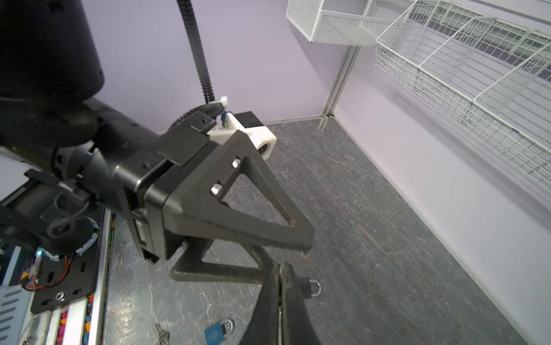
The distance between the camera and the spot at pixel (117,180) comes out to 8.4 cm.
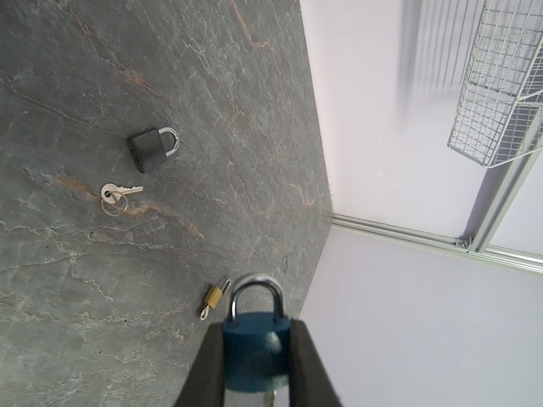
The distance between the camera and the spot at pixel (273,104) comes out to 42.0 cm.
